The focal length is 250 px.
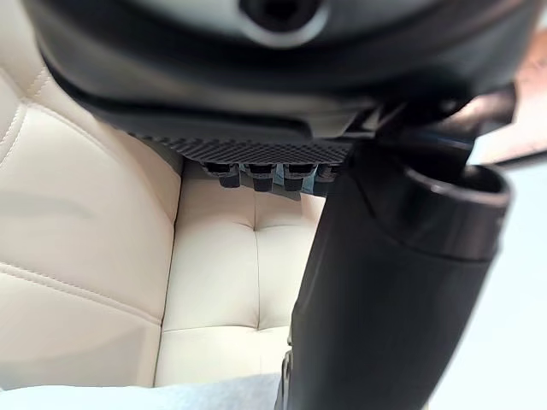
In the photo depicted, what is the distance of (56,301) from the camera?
26.7cm

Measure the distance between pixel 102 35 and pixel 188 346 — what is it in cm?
49.5

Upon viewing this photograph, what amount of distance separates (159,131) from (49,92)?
0.375m

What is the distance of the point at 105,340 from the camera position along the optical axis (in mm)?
313

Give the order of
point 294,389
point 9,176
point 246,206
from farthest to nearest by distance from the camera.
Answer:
1. point 246,206
2. point 9,176
3. point 294,389

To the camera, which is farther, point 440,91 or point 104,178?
point 104,178

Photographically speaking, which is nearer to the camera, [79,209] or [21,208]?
[21,208]

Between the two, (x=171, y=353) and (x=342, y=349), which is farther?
(x=171, y=353)

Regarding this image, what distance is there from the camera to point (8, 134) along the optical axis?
254mm

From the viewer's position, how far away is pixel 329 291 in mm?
61

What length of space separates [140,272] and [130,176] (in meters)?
0.155

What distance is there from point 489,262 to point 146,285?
1.467 feet

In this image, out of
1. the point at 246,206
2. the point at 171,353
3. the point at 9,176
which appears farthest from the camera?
the point at 246,206

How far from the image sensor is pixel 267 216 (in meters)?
0.606

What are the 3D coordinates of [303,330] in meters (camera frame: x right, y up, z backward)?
(0.006, -0.031, -0.072)

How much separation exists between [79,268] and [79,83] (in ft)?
1.086

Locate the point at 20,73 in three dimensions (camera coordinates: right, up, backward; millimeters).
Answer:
(-294, 162, -274)

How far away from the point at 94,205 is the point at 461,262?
0.402 meters

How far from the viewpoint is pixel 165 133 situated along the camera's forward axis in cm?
6.1

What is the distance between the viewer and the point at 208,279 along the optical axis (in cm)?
50.6

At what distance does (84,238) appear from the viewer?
1.018 ft

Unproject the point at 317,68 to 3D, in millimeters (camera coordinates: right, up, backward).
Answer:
(6, 25, -42)

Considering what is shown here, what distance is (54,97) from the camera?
0.308 meters
